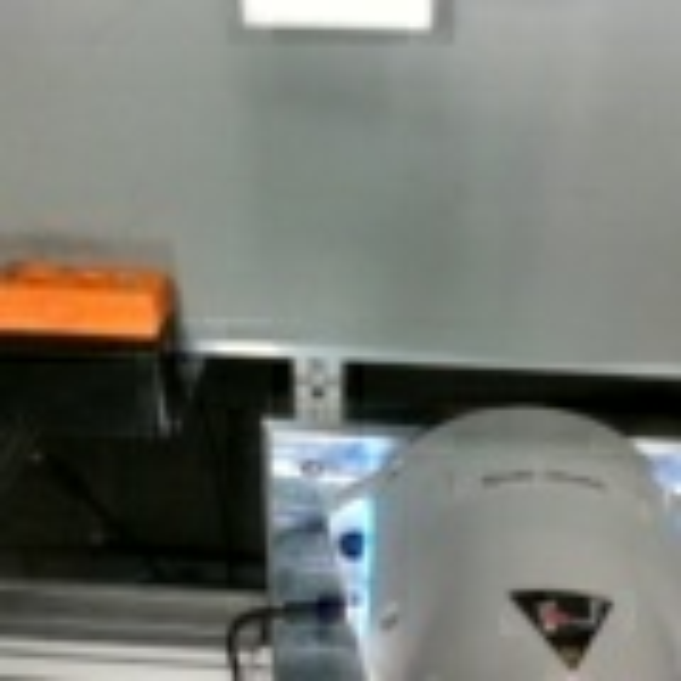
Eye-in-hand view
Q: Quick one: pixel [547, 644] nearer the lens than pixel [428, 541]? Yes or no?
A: yes
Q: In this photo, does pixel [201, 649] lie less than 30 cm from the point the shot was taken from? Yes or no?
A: no
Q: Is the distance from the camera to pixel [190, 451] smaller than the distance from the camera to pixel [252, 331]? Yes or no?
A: no
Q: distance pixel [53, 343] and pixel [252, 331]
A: ~5.8 cm
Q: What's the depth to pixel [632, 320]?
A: ~25.5 cm
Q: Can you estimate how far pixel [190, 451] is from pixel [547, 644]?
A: ~92.2 cm
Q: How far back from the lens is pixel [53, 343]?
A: ~25.5 cm
